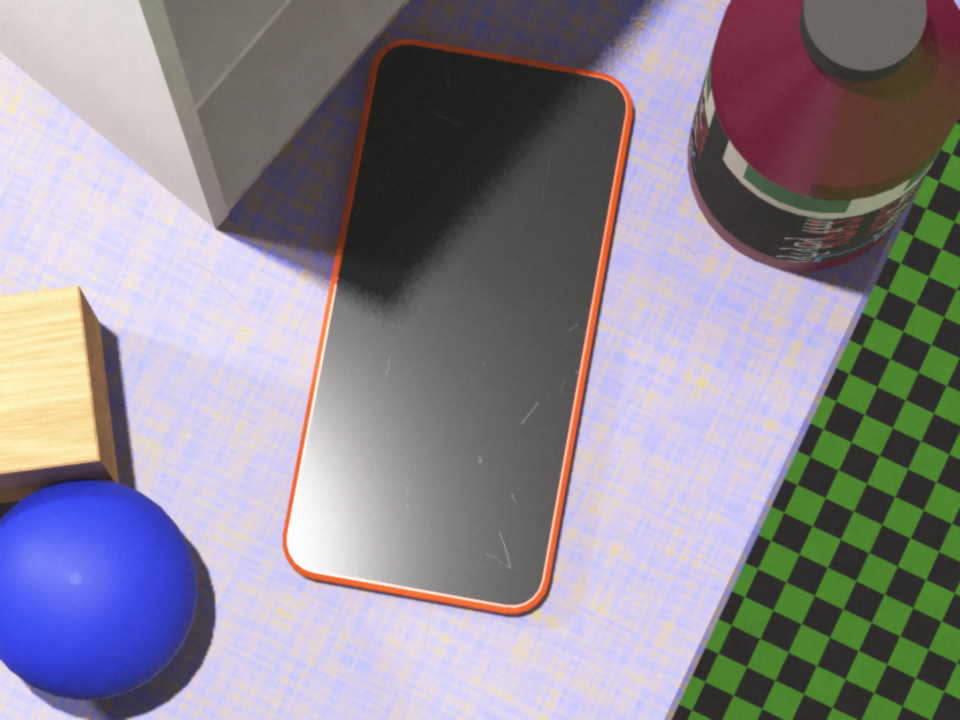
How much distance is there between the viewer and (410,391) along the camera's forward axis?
1.092 m

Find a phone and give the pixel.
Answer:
(458, 327)

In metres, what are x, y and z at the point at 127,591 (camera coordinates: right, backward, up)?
(-0.095, -1.033, -0.062)

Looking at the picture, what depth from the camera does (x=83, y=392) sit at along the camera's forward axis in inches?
40.87

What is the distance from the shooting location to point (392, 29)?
111.7cm

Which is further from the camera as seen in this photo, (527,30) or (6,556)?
(527,30)

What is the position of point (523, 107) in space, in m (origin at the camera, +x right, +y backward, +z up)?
(0.012, -1.105, 0.073)

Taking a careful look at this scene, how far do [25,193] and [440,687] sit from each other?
0.610 feet

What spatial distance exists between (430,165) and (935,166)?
33.45 inches

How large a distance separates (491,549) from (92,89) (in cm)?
17.3

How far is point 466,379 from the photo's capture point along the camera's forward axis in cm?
109.3

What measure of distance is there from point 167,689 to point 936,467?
86.5 cm

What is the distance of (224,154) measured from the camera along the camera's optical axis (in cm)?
110.5

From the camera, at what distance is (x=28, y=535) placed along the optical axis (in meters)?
1.038

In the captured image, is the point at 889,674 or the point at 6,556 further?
the point at 889,674

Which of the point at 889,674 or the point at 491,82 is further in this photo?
the point at 889,674

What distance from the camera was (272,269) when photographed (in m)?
1.106

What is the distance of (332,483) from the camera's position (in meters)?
1.088
